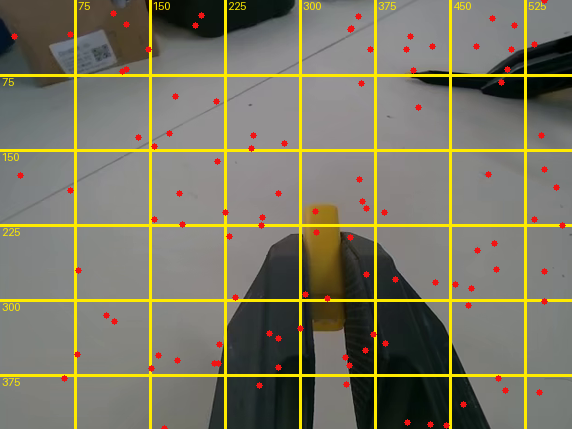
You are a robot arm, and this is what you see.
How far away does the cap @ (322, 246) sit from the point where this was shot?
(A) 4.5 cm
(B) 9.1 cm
B
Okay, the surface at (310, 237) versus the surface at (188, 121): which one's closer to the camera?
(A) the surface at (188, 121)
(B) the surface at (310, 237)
B
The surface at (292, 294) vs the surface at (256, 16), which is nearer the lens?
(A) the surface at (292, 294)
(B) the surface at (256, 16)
A
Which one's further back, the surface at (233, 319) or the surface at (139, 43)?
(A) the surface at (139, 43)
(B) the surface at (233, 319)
A
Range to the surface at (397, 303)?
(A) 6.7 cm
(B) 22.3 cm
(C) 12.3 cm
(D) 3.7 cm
A
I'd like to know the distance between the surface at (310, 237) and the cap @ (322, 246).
0.4 cm
